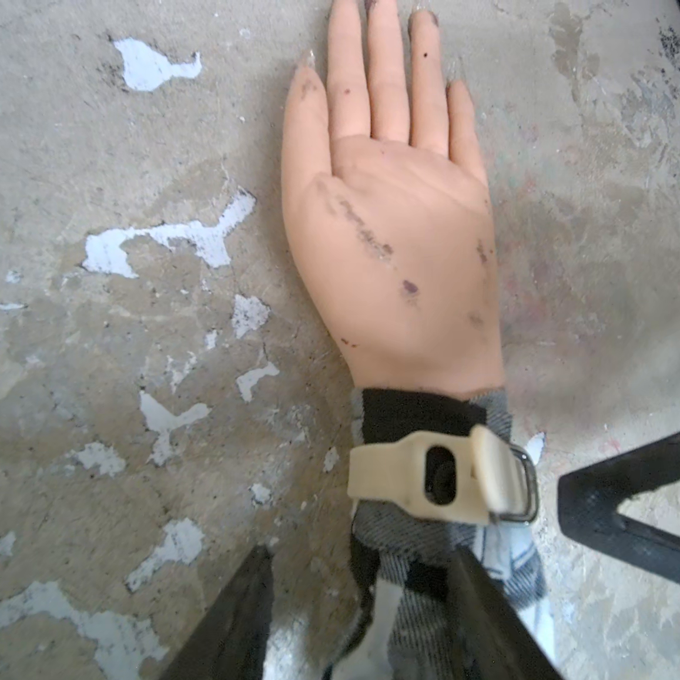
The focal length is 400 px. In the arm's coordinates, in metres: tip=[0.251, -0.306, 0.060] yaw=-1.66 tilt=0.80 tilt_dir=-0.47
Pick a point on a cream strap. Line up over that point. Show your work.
Cream strap: pixel (498, 495)
Where the gripper would land: (311, 535)
Error right in the picture ≈ 0.033 m
Error up in the picture ≈ 0.016 m
Picture right, in the arm's axes = (cos(yaw), sin(yaw)) = (cos(-1.66), sin(-1.66)) = (-0.089, -0.996)
Picture up, in the arm's axes = (-sin(yaw), cos(yaw)) = (0.996, -0.089)
Move = error right × picture right + error up × picture up = 0.033 × (-0.089, -0.996) + 0.016 × (0.996, -0.089) = (0.013, -0.034) m
Goal = tip + move = (0.251, -0.306) + (0.013, -0.034) = (0.264, -0.340) m
Length of the move = √(0.013² + (-0.034)²) = 0.036 m
Lined up before the move (within 0.02 m)? 0.036 ≥ 0.02, so no
